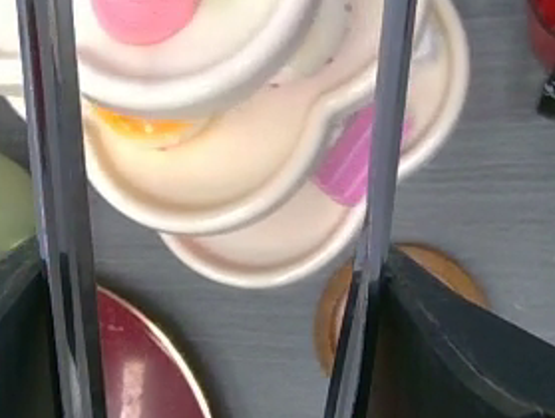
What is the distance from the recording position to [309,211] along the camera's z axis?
1.711 ft

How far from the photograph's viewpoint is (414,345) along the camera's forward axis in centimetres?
10.1

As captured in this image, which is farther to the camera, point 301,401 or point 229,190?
point 301,401

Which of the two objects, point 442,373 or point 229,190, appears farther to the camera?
point 229,190

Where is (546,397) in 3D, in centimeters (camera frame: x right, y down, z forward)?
(2.5, 1.7, 7.5)

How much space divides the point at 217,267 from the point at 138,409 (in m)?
0.115

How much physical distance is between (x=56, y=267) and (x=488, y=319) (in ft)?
0.222

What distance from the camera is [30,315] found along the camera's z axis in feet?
0.371

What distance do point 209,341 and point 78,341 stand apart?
1.360 ft

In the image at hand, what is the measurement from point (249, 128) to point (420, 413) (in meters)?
0.305

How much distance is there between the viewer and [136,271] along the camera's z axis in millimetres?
557

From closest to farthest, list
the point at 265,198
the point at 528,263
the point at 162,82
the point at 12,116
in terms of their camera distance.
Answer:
the point at 162,82
the point at 265,198
the point at 528,263
the point at 12,116

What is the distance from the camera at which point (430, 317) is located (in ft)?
0.332

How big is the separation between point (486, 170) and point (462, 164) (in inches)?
0.59

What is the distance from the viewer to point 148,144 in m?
0.391

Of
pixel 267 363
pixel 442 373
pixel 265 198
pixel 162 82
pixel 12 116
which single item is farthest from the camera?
pixel 12 116

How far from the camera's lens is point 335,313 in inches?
20.10

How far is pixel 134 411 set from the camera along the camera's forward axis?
0.543 metres

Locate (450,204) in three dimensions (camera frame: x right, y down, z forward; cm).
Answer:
(10.9, -0.4, 50.4)

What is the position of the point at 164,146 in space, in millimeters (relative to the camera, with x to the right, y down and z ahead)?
(-58, -32, 394)

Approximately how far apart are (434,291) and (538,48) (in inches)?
15.61

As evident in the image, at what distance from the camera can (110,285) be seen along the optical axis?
1.842ft
